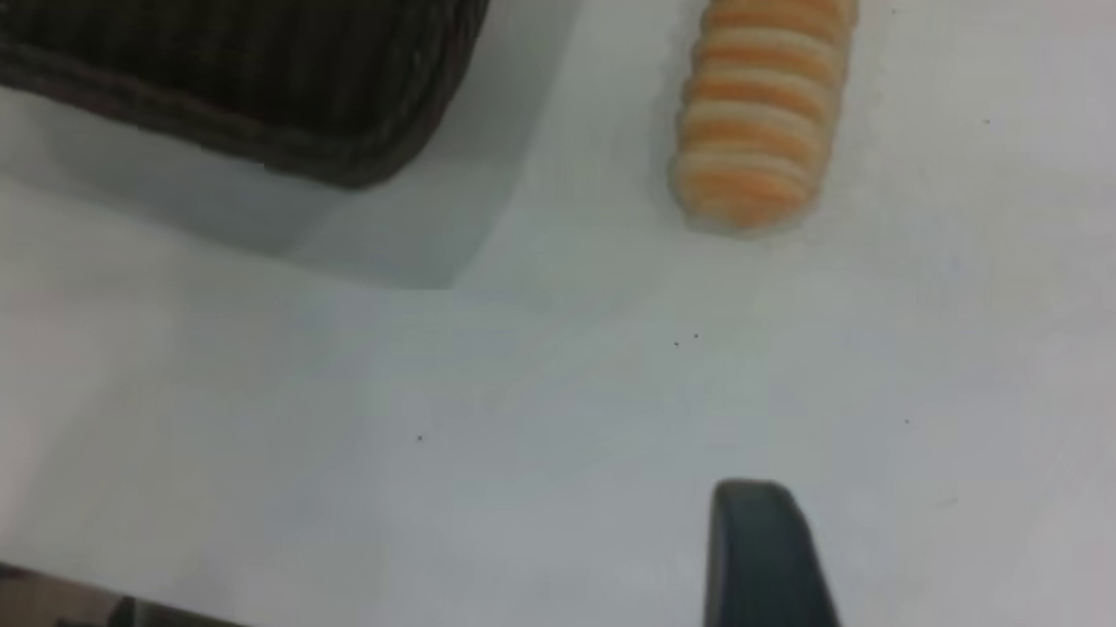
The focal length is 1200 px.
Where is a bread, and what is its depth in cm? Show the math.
Position in the image: (766, 66)
Opposite edges: (691, 55), (844, 86)
Apparent size = √((844 − 691)² + (86 − 55)²) = 156 px
Real size ≈ 6.4 cm
Depth = focal length × real size ÷ apparent size = 1200 × 6.4 ÷ 156 = 49.2 cm
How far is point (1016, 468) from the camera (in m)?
0.464
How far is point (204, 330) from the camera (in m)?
0.515
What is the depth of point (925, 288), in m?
0.493
